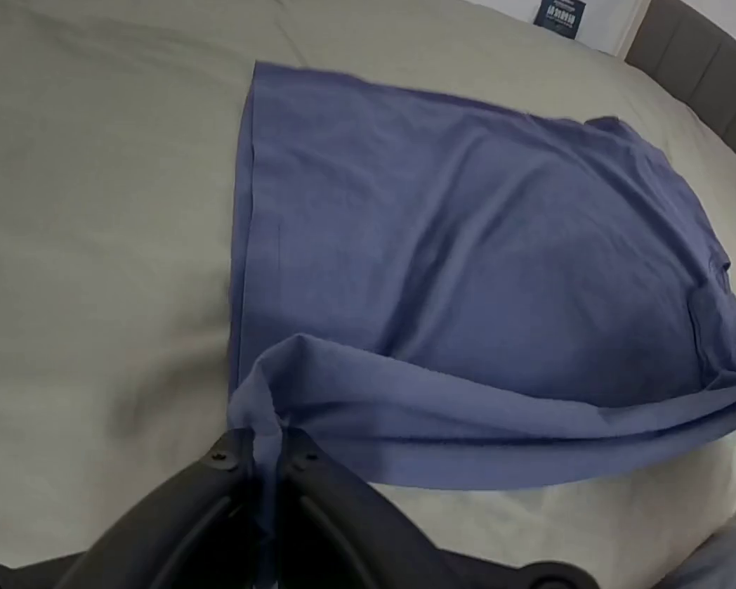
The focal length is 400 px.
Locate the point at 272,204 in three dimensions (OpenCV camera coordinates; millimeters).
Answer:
(-63, -60, 257)

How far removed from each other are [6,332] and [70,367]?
0.163ft

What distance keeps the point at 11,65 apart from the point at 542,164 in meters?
0.608

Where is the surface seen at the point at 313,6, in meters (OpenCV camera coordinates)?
(-0.061, -0.456, 0.524)

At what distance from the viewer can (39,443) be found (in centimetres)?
13.9

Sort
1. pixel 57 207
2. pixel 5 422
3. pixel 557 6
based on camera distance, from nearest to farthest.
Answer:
pixel 5 422, pixel 57 207, pixel 557 6

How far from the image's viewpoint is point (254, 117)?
0.302 metres

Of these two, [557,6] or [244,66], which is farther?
[557,6]

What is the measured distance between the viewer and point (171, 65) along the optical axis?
325 mm

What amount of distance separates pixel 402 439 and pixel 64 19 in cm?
65.2

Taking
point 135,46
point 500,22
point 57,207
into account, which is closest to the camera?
point 57,207

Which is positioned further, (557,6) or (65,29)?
(557,6)

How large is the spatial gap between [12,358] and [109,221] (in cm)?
10.9

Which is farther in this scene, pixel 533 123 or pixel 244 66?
pixel 533 123

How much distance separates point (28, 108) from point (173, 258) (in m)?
0.245

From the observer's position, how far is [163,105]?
28.8 cm

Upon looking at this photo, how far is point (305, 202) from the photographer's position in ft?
0.874

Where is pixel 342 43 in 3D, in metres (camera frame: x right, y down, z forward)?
(-0.017, -0.316, 0.444)

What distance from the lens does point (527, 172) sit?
363 mm

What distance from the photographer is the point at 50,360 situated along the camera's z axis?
0.161 metres

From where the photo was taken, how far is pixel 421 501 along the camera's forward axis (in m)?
0.188

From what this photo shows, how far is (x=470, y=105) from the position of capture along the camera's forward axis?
0.412 m

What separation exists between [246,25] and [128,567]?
0.556m
